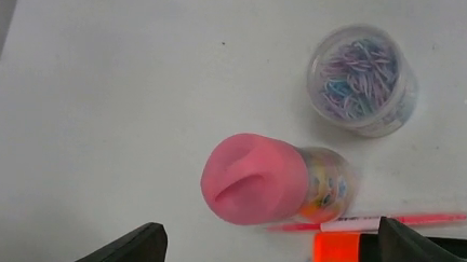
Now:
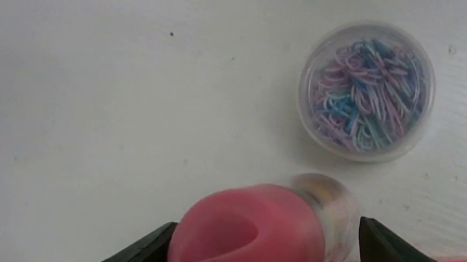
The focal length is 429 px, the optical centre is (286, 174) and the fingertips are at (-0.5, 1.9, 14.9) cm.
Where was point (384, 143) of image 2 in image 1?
[371, 115]
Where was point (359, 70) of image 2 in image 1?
[353, 61]
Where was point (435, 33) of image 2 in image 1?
[422, 34]
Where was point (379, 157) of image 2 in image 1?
[375, 133]
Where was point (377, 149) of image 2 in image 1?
[365, 119]
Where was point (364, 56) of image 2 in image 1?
[359, 51]
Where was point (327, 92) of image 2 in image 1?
[328, 77]
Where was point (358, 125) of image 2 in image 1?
[352, 102]
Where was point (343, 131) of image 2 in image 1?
[340, 106]
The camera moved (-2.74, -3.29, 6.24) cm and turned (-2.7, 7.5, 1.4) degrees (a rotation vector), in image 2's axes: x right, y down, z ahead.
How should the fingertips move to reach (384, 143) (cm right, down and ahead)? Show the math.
In image 1: (371, 115)
Lens distortion: small
With the camera's turn undone = (371, 115) rotated by (2.7, -7.5, -1.4) degrees = (313, 94)
Parallax in x = 313 - 384 = -71 px
Pixels from centre = 313 - 286 = 27 px
Depth = (focal length · move right - pixels from centre · move ahead) / parallax = (429 · (-2.74) - 27 · 6.24) / (-71) = (-1175.46 - 168.48) / (-71) = -1343.94 / (-71) = 18.9 cm
Right of the camera = (x - centre x) · depth / focal length = (384 - 286) · 18.9 / 429 = 4.3 cm
Down from the camera = (y - centre y) · depth / focal length = (143 - 174) · 18.9 / 429 = -1.4 cm
Offset = (right, down, depth) - fingertips = (4.3, -1.4, 18.9) - (-0.5, 1.9, 14.9) = (4.8, -3.3, 4.0) cm
Between the fingers? no
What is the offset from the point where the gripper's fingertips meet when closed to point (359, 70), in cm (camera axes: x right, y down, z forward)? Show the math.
In image 1: (353, 61)
Lens distortion: small
With the camera's turn undone = (353, 61) rotated by (2.7, -7.5, -1.4) degrees = (294, 40)
Parallax in x = 294 - 359 = -65 px
Pixels from centre = 294 - 286 = 8 px
Depth = (focal length · move right - pixels from centre · move ahead) / parallax = (429 · (-2.74) - 8 · 6.24) / (-65) = (-1175.46 - 49.92) / (-65) = -1225.38 / (-65) = 18.9 cm
Right of the camera = (x - centre x) · depth / focal length = (359 - 286) · 18.9 / 429 = 3.2 cm
Down from the camera = (y - centre y) · depth / focal length = (70 - 174) · 18.9 / 429 = -4.6 cm
Offset = (right, down, depth) - fingertips = (3.2, -4.6, 18.9) - (-0.5, 1.9, 14.9) = (3.7, -6.5, 4.0) cm
Between the fingers? no
